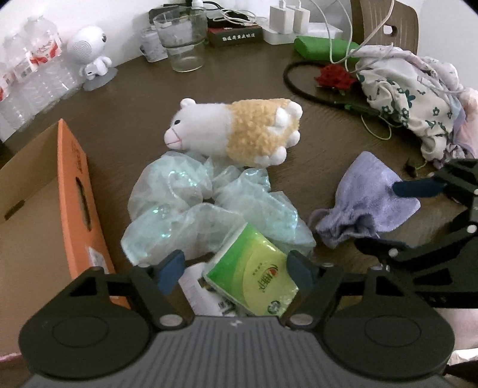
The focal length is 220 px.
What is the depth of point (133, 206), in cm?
16.1
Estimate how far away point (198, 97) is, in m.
0.29
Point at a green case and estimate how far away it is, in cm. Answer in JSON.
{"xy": [323, 49], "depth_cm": 32.8}
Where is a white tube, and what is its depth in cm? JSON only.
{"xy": [196, 288], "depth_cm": 14.9}
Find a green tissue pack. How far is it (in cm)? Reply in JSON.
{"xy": [252, 281], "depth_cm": 14.6}
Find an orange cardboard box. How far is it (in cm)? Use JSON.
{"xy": [74, 185], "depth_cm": 16.9}
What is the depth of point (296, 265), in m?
0.12
